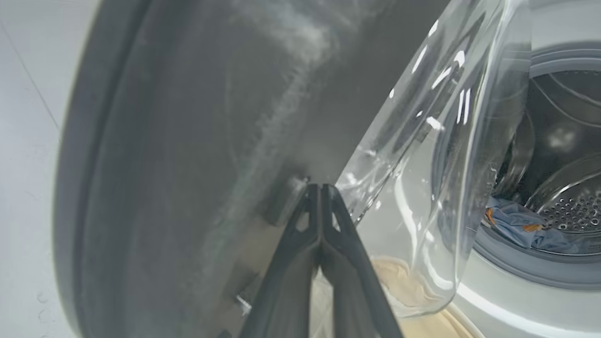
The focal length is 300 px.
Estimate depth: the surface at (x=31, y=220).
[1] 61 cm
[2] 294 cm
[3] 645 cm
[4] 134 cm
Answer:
[1]
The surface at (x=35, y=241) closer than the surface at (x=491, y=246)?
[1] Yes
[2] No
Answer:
[2]
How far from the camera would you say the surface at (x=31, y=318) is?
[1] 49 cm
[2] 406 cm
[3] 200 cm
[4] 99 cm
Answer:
[1]
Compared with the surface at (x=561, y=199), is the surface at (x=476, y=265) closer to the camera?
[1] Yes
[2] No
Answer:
[1]
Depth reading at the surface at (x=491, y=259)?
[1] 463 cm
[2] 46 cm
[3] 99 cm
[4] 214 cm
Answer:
[2]
